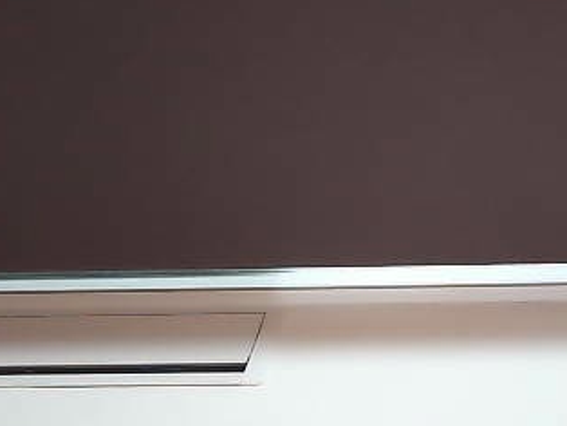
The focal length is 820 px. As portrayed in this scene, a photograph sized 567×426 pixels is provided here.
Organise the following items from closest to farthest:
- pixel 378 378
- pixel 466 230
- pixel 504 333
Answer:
1. pixel 378 378
2. pixel 504 333
3. pixel 466 230

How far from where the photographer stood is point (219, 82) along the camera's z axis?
59.0 cm

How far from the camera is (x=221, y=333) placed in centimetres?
58.9

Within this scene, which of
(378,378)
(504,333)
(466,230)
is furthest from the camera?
(466,230)

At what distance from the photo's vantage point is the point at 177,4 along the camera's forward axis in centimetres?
57.3

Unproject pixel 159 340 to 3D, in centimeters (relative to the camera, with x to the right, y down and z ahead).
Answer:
(-8.7, 9.0, 58.5)

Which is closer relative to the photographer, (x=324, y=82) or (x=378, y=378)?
(x=378, y=378)

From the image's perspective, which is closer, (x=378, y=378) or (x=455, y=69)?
(x=378, y=378)

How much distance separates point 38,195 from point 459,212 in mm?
315

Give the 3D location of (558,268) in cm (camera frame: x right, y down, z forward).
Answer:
(22.8, 4.5, 66.4)

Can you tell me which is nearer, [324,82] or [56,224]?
[324,82]

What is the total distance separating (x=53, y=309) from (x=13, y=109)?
15.2 cm

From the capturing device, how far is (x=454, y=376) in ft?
1.660

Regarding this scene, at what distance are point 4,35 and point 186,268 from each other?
0.671 ft

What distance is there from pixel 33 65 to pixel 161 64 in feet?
0.293

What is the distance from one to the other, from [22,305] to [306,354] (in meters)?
0.244

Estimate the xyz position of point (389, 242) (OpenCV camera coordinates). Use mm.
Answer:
(80, 22, 620)

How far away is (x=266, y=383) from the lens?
513mm

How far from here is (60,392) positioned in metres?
0.520

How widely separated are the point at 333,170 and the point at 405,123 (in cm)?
6.3

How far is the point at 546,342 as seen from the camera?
21.35 inches

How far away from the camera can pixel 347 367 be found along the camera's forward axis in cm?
52.7

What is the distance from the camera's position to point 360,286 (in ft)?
2.165
